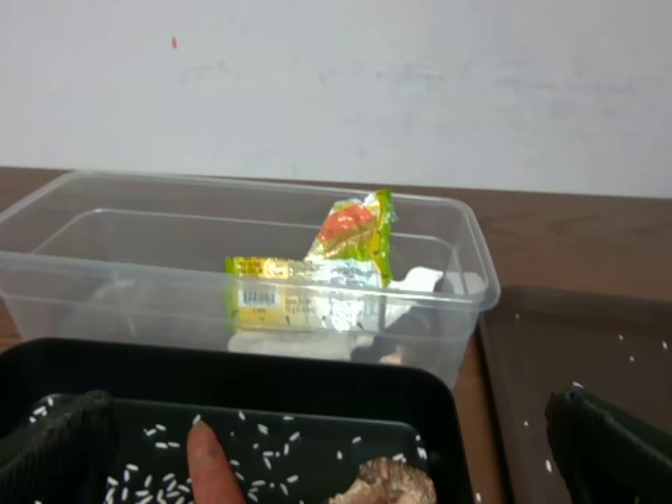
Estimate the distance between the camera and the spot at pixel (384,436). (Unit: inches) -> 11.0 inches
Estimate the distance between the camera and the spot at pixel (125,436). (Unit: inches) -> 10.6 inches
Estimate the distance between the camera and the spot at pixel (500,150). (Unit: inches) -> 23.5 inches
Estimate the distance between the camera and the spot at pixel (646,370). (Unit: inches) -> 13.4 inches
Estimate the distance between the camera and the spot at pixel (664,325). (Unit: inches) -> 15.2 inches
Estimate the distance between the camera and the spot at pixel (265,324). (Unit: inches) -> 10.6 inches
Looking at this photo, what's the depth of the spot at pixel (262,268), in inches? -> 12.9 inches
